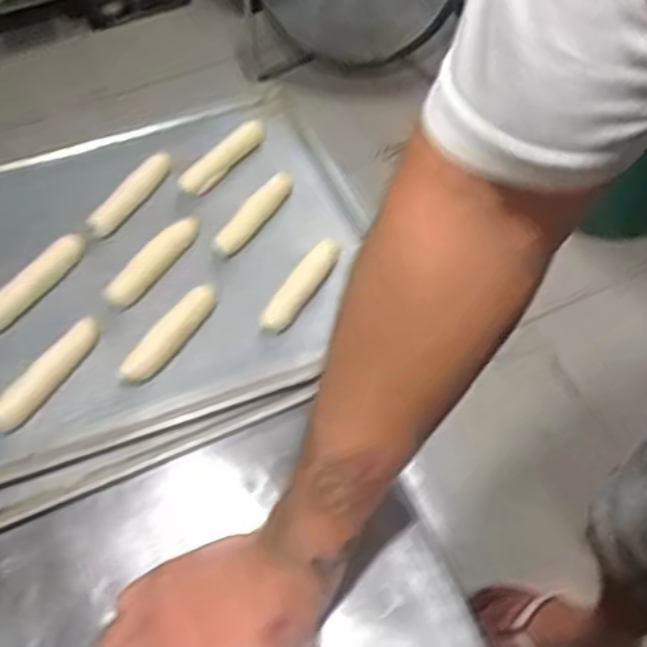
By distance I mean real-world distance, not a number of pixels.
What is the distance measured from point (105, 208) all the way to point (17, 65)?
5.650 feet

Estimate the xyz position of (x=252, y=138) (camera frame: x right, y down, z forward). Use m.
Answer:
(-0.067, -0.173, 0.690)

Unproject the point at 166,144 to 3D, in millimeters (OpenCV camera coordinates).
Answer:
(-152, -172, 712)

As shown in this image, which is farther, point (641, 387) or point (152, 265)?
point (641, 387)

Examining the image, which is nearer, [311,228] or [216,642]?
[216,642]

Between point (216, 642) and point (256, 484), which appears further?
point (256, 484)

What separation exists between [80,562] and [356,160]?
148.7cm

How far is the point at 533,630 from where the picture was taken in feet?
3.73

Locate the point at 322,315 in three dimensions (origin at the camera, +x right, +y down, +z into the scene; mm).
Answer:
(-1, -6, 579)

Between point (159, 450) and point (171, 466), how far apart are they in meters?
0.01

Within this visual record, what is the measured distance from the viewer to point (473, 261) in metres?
0.33

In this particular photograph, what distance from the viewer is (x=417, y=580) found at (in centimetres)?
47.0

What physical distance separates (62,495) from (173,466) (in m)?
0.07

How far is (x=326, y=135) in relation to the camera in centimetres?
181.2

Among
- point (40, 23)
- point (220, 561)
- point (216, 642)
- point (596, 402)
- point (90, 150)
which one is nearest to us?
point (216, 642)

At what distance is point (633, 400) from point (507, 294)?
1.21m

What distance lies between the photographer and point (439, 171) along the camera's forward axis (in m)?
0.32

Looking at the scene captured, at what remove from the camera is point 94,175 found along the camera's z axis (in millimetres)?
688

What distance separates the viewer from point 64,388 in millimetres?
534

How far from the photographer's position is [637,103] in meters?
0.27

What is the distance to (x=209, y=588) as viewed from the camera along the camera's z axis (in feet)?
1.39

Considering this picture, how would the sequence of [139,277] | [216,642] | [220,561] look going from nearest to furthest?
[216,642] < [220,561] < [139,277]

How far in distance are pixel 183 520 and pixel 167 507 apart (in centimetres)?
1.4
